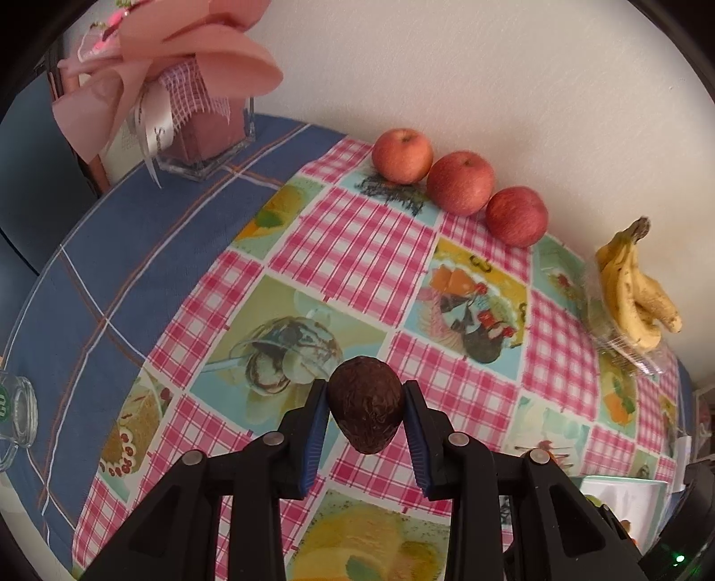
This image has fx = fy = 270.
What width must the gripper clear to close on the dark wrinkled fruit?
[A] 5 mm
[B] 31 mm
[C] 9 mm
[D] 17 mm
B
